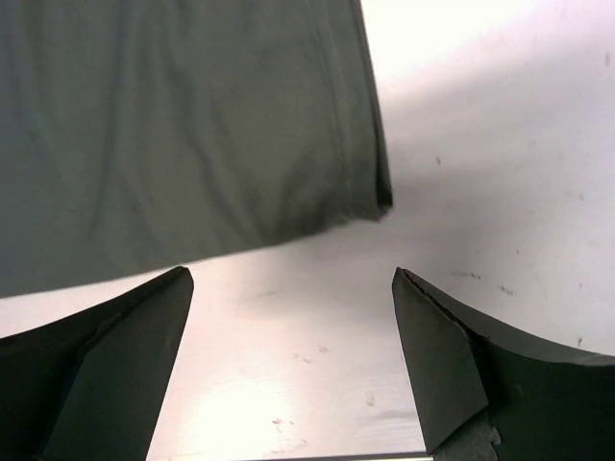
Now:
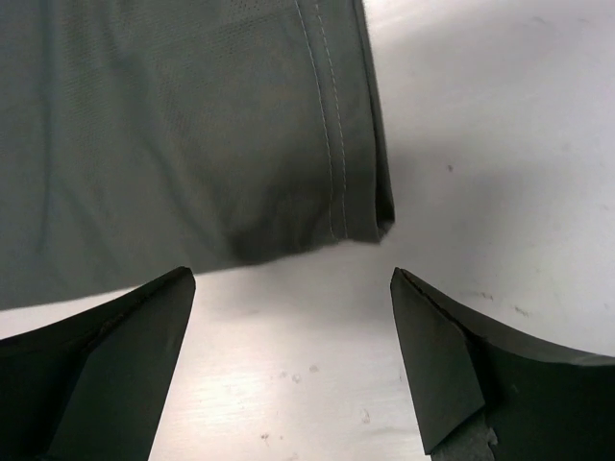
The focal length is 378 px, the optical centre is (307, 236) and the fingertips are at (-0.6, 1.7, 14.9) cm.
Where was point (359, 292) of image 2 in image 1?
[364, 272]
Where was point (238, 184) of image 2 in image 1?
[263, 175]
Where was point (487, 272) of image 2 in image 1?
[475, 253]
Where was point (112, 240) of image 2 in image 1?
[155, 224]
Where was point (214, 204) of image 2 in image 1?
[243, 192]
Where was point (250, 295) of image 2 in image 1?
[268, 276]
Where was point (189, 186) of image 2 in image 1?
[223, 177]
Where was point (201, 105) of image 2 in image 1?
[237, 109]
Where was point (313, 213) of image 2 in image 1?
[325, 198]
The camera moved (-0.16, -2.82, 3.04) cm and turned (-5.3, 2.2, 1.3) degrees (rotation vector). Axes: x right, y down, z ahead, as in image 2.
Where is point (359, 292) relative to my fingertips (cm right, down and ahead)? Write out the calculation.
Same point in image 1: (364, 272)
Lens distortion: small
Without the rotation = (364, 272) rotated by (5.3, -2.2, -1.3) degrees = (349, 236)
Disparity in y = 236 - 292 = -56 px
Pixels from centre = 236 - 236 = 0 px
Depth = (focal length * move down - pixels from centre * move ahead) / disparity = (378 * (-2.82) - 0 * 3.04) / (-56) = (-1065.96 - 0) / (-56) = -1065.96 / (-56) = 19.0 cm
Right of the camera = (x - centre x) * depth / focal length = (359 - 307) * 19.0 / 378 = 2.6 cm
Down from the camera = (y - centre y) * depth / focal length = (292 - 236) * 19.0 / 378 = 2.8 cm
From the fingertips = (right, down, depth) - fingertips = (2.6, 2.8, 19.0) - (-0.6, 1.7, 14.9) = (3.2, 1.1, 4.1) cm
Between the fingers? no
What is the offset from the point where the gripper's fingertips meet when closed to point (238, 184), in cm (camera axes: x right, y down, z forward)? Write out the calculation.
Same point in image 1: (263, 175)
Lens distortion: small
Without the rotation = (263, 175) rotated by (5.3, -2.2, -1.3) degrees = (245, 139)
Disparity in y = 139 - 184 = -45 px
Pixels from centre = 139 - 236 = -97 px
Depth = (focal length * move down - pixels from centre * move ahead) / disparity = (378 * (-2.82) - (-97) * 3.04) / (-45) = (-1065.96 - (-294.88)) / (-45) = -771.08 / (-45) = 17.1 cm
Right of the camera = (x - centre x) * depth / focal length = (238 - 307) * 17.1 / 378 = -3.1 cm
Down from the camera = (y - centre y) * depth / focal length = (184 - 236) * 17.1 / 378 = -2.4 cm
From the fingertips = (right, down, depth) - fingertips = (-3.1, -2.4, 17.1) - (-0.6, 1.7, 14.9) = (-2.5, -4.1, 2.2) cm
Between the fingers? no
